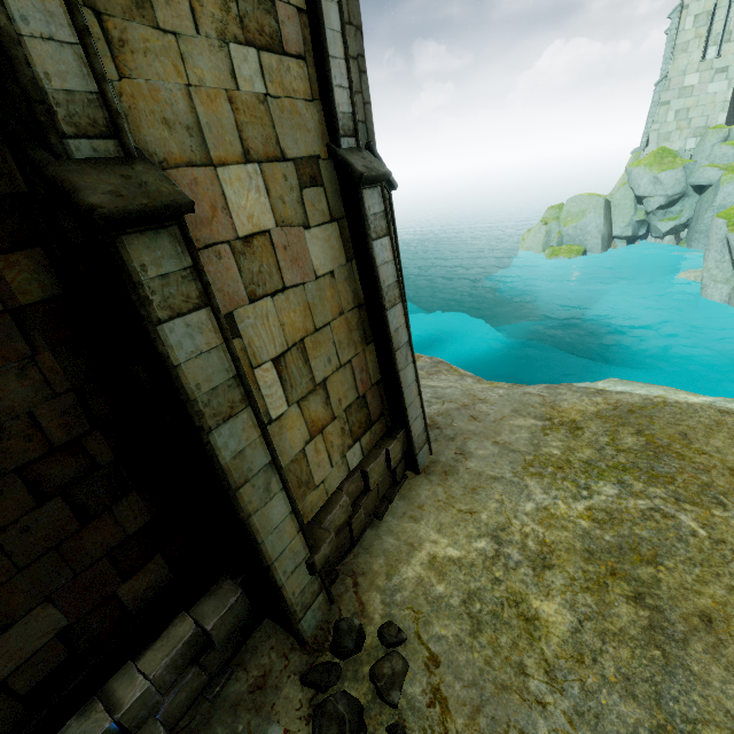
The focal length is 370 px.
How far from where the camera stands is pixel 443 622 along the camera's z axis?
5.27 meters

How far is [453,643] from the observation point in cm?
501

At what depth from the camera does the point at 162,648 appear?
438cm

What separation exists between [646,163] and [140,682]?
48.8 meters

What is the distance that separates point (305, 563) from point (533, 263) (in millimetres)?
44454

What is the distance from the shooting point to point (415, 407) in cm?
754

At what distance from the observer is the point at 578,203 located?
38688 mm

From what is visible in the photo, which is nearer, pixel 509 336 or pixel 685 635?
pixel 685 635

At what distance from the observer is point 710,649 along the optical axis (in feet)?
15.3

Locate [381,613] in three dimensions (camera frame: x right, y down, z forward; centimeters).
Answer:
(21, 368, 549)

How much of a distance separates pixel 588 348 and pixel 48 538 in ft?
98.6

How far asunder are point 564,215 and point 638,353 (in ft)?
74.1

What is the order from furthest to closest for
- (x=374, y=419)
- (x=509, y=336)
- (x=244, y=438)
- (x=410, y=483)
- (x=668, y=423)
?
1. (x=509, y=336)
2. (x=668, y=423)
3. (x=410, y=483)
4. (x=374, y=419)
5. (x=244, y=438)

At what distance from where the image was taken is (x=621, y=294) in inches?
1168

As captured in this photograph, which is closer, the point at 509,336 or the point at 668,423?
the point at 668,423

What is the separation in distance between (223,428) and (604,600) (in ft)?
19.0

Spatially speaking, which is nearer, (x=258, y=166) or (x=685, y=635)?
(x=258, y=166)

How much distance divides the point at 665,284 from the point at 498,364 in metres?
17.6

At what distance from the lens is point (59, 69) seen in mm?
2801

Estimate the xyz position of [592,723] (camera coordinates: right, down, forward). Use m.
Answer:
(2.62, 4.15, 4.27)

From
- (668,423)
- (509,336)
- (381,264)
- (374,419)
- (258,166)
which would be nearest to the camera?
(258,166)

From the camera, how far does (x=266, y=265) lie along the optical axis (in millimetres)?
4703

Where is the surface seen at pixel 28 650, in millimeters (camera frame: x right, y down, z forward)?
(-3474, 2909, 3762)
